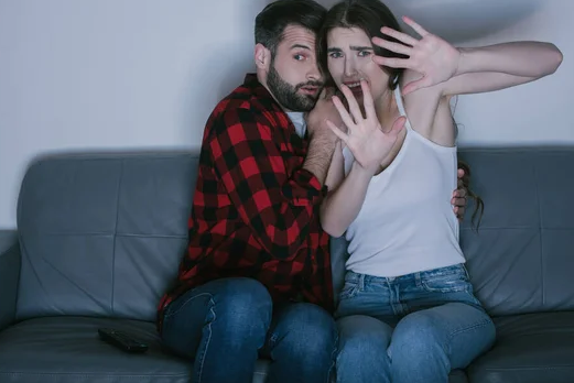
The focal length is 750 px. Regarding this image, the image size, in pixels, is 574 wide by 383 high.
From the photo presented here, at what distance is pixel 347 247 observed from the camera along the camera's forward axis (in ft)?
7.53

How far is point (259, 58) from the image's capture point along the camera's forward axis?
6.93ft

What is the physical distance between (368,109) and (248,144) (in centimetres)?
32

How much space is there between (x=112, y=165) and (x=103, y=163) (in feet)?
0.12

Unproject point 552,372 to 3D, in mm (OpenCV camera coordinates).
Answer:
(657, 448, 1845)

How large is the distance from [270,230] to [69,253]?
84cm

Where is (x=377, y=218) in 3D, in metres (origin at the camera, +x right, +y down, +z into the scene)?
(0.24, 0.07, 2.01)

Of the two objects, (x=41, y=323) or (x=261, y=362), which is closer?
(x=261, y=362)

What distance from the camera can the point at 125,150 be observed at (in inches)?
104

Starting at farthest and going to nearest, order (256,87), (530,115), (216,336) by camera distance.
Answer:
(530,115) → (256,87) → (216,336)

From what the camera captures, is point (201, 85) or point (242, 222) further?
point (201, 85)

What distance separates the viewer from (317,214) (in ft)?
6.75

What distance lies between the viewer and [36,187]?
2.45 metres

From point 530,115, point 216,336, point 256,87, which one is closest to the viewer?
point 216,336

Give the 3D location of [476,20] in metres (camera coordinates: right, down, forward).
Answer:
(0.65, -0.59, 2.54)

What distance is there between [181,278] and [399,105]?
767mm

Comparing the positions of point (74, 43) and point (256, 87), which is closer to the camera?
point (256, 87)

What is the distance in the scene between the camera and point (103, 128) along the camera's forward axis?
265 cm

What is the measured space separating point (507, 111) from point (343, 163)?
0.80 m

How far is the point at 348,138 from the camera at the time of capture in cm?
182

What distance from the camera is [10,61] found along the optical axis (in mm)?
2660

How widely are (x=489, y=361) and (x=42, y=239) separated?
1.42 m

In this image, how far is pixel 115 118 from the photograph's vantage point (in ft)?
8.68
